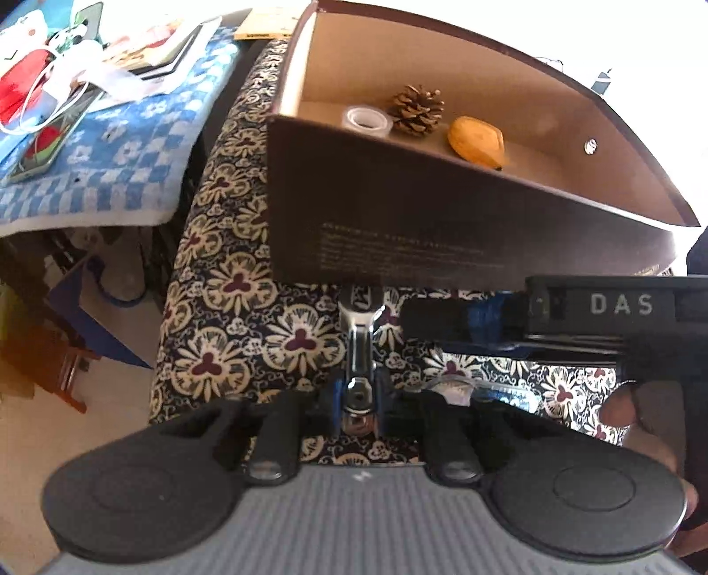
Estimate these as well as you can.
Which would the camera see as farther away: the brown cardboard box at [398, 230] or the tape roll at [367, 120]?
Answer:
the tape roll
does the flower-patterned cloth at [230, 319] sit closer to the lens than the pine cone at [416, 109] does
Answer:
yes
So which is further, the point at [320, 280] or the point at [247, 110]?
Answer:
the point at [247, 110]
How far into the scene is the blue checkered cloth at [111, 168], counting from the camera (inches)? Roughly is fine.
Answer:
8 inches
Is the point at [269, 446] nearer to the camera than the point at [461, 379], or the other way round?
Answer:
the point at [269, 446]
